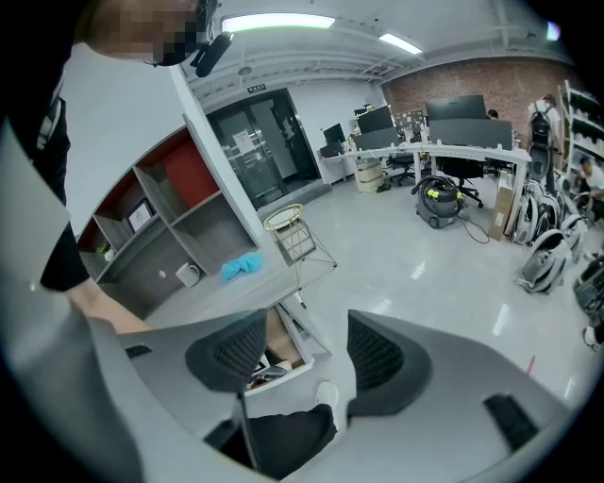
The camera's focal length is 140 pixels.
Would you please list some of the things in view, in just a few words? Shelves, mug, blue cloth, monitors, vacuum cleaner, backpacks
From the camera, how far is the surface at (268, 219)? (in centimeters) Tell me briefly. Approximately 127 centimeters.
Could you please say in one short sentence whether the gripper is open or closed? The gripper is open.
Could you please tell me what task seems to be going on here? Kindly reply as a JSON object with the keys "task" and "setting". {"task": "using a hand-held gripper at a desk, possibly to tidy up or handle items around an open drawer", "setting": "office"}
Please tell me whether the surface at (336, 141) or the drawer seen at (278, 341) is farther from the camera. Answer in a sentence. I think the surface at (336, 141).
